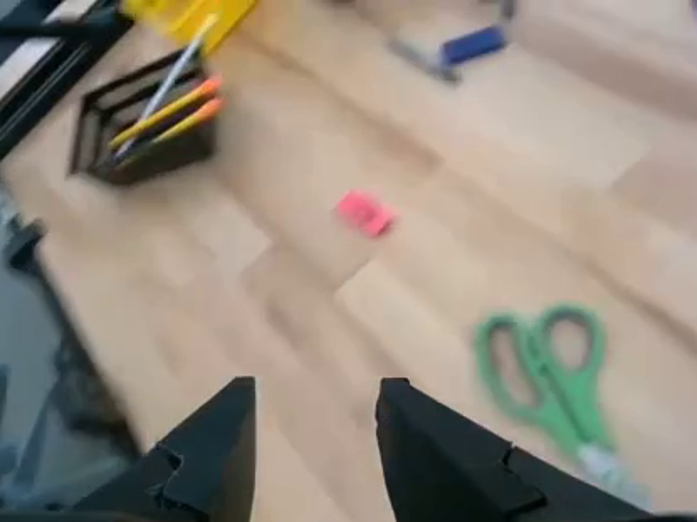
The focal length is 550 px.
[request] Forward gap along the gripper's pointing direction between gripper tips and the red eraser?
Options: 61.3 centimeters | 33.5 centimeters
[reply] 33.5 centimeters
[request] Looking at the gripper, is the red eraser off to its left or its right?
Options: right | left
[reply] right
